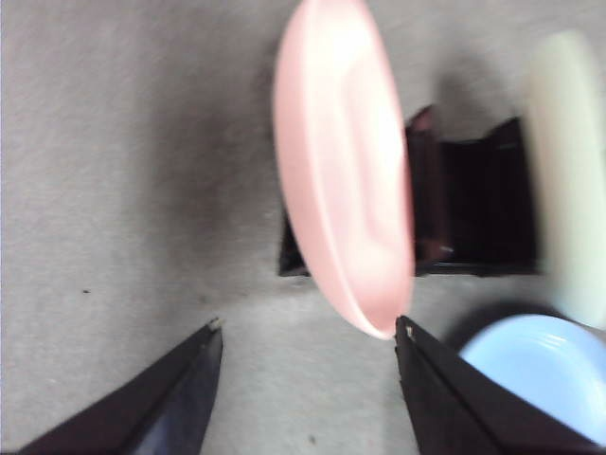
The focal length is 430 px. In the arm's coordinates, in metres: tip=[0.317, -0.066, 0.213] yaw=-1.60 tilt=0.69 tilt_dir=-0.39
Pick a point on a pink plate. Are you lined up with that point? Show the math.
Pink plate: at (346, 171)
Spot straight below the gripper: (236, 345)
Offset right in the picture ≈ 0.062 m
Offset up in the picture ≈ 0.112 m
Picture right, in the arm's axes = (cos(yaw), sin(yaw)) = (cos(-1.60), sin(-1.60)) = (-0.029, -1.000)
Picture up, in the arm's axes = (-sin(yaw), cos(yaw)) = (1.000, -0.029)
Move = offset right * picture right + offset up * picture up = 0.062 * (-0.029, -1.000) + 0.112 * (1.000, -0.029) = (0.110, -0.065) m
Goal = tip + move = (0.317, -0.066) + (0.110, -0.065) = (0.427, -0.131) m
Length of the move = sqrt(0.110^2 + (-0.065)^2) = 0.128 m
Lined up (within 0.02 m)? 0.128 >= 0.02, so no
